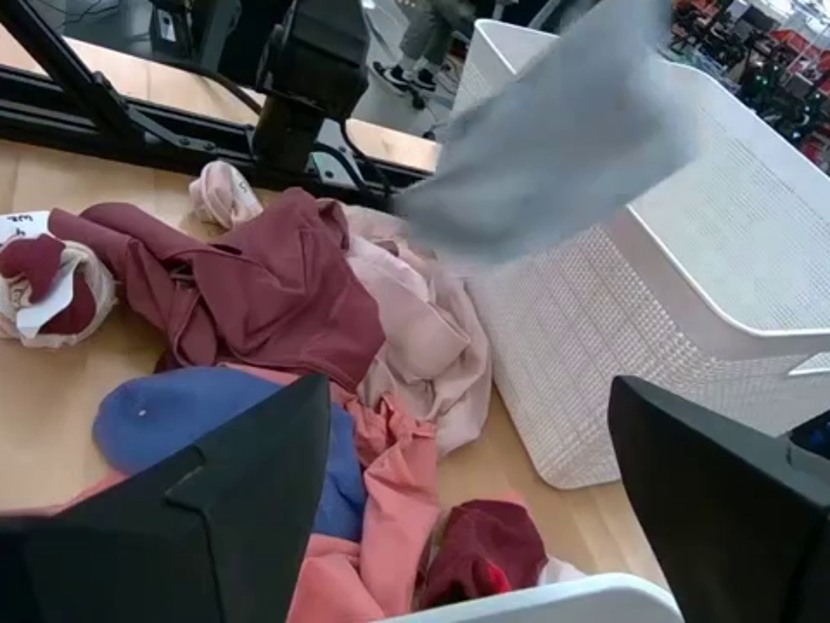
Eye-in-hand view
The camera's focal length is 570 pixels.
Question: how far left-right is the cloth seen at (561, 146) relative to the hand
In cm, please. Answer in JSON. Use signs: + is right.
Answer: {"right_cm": 5.0}

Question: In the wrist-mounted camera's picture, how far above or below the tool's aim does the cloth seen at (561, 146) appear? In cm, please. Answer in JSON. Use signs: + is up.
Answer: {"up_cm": 3.7}

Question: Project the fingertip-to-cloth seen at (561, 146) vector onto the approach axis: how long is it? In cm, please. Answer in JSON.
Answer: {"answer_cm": 16.0}

